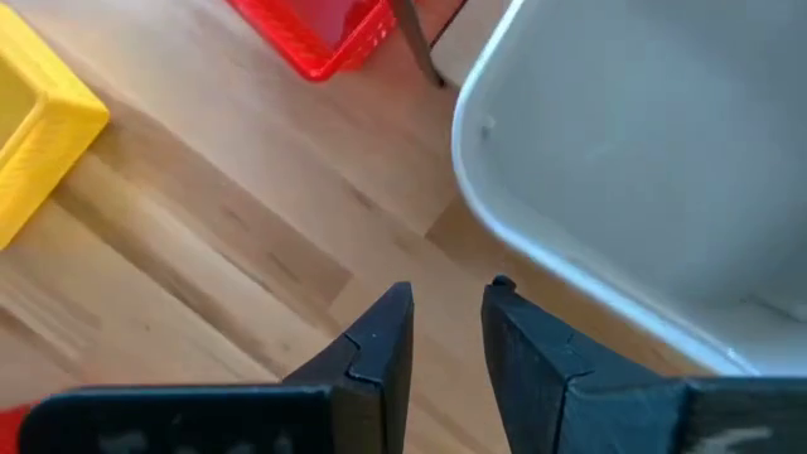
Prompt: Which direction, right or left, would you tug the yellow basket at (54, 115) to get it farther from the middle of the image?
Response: left

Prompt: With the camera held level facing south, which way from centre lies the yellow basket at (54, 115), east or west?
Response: east

